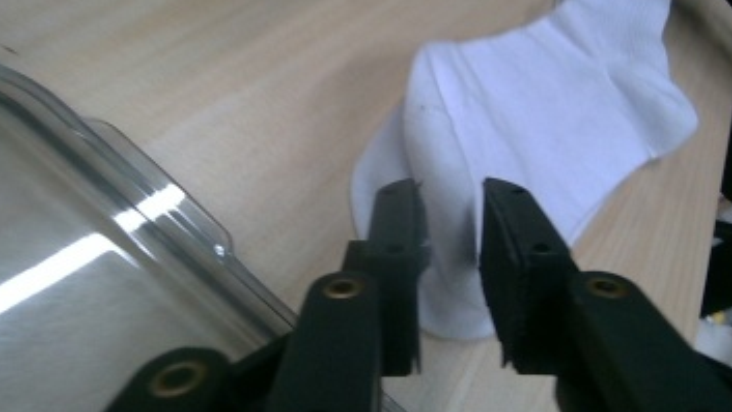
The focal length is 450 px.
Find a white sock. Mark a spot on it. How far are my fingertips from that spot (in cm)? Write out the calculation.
Where the fingertips would meet: at (445, 218), depth ≈ 11.4 cm
White sock: at (544, 106), depth ≈ 19.3 cm
Forward = object depth − fingertip depth = 19.3 − 11.4 = 7.9 cm
Right of the fingertips ≈ 4.9 cm
Down from the fingertips ≈ -4.3 cm
Straight-line distance = √(forward² + right² + down²) = √(7.9² + 4.9² + (-4.3)²) = 10.2 cm
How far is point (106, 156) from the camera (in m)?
0.103
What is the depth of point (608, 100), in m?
0.218
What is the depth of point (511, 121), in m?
0.178
